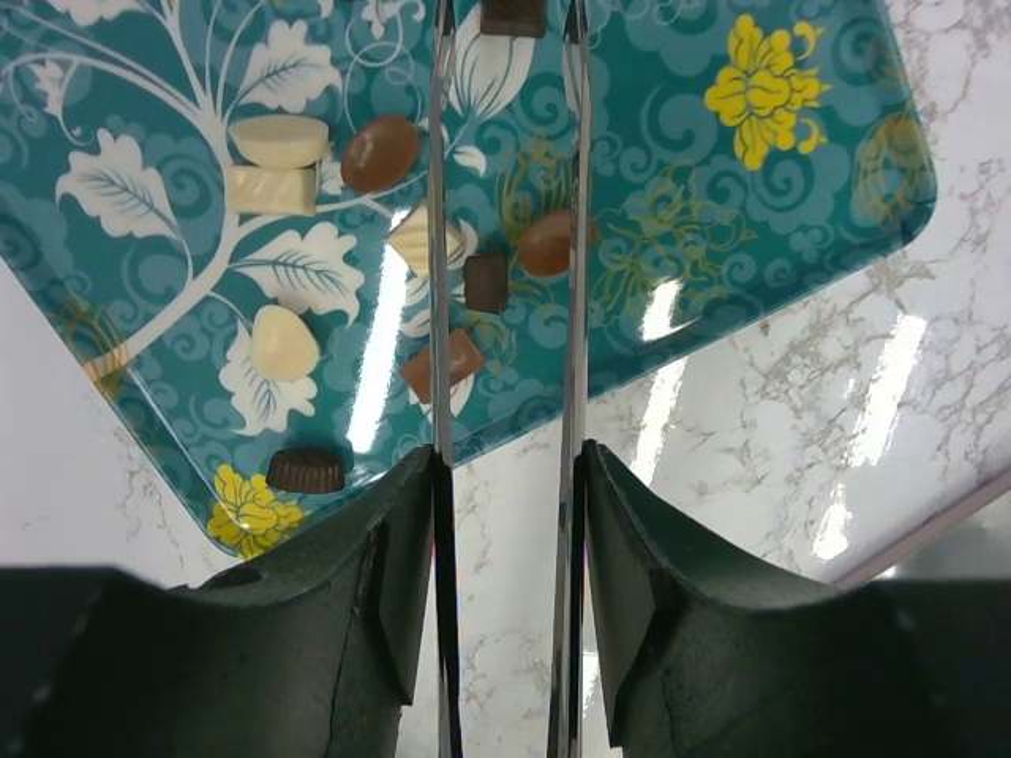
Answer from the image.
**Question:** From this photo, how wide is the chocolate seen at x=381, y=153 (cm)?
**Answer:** 2.4 cm

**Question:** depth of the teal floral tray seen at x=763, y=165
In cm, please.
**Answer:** 27.5 cm

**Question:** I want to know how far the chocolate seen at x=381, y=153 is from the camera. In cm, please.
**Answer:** 25.1 cm

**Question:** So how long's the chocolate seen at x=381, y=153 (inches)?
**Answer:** 1.4 in

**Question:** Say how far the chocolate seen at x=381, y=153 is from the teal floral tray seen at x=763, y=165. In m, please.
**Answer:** 0.167 m

